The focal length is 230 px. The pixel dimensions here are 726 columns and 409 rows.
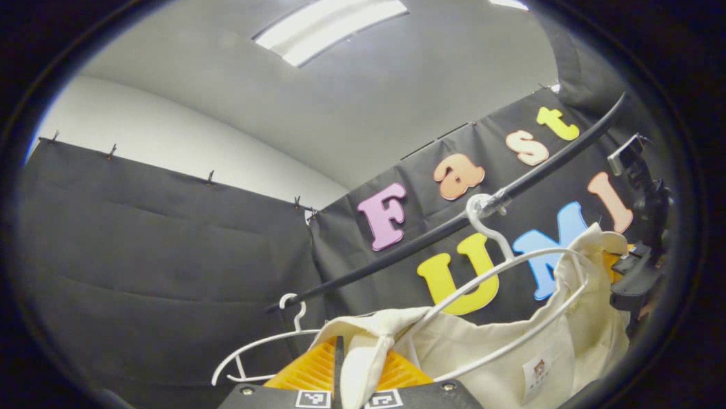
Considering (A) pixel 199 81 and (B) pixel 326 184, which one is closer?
(A) pixel 199 81

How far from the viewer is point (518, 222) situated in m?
0.699

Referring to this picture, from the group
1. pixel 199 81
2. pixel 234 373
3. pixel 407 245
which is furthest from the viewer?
pixel 199 81

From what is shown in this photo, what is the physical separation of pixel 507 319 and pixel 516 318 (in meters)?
0.036

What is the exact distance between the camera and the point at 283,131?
2.484 m

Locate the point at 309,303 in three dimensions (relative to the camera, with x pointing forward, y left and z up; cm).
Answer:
(92.8, 24.8, -53.2)

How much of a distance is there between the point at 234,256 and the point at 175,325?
45.6 centimetres

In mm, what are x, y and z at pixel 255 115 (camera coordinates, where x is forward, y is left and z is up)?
(2217, 1235, 1235)

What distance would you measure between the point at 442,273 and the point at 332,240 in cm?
63.7

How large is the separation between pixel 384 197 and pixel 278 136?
6.647 ft

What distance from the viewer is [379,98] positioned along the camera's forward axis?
220.2cm

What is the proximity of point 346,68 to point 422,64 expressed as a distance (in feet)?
2.562

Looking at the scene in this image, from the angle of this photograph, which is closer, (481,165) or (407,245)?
(407,245)

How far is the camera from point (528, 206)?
68.9cm

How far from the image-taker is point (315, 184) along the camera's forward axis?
2.640 m

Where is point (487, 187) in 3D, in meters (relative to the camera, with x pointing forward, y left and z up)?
(0.836, -0.532, 0.092)

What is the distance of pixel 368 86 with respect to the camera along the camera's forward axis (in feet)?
6.781

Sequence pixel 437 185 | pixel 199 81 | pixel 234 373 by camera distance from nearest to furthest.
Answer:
1. pixel 234 373
2. pixel 437 185
3. pixel 199 81

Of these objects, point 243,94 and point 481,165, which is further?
point 243,94

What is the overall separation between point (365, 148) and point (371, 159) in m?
0.229

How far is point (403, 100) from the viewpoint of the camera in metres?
2.226

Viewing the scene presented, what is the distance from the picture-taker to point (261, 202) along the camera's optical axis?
1.239 meters

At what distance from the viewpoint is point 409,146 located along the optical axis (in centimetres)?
283.3
